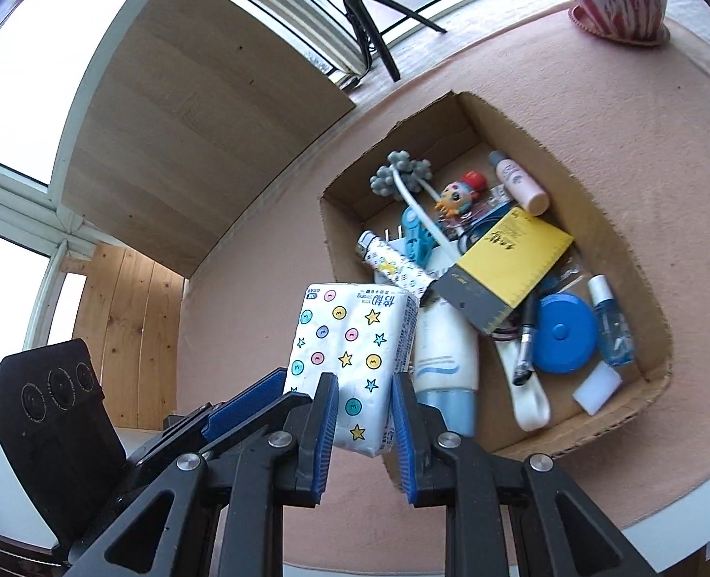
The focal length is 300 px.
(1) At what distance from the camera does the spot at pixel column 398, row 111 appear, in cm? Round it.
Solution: 35 cm
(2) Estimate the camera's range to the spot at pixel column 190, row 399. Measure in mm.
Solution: 490 mm
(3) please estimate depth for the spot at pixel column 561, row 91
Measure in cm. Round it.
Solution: 21 cm
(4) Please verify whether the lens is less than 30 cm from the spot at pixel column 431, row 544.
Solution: yes
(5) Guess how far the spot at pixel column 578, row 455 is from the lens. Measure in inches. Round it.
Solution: 5 in
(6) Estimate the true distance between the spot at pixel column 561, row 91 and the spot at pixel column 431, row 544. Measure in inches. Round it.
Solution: 17 in
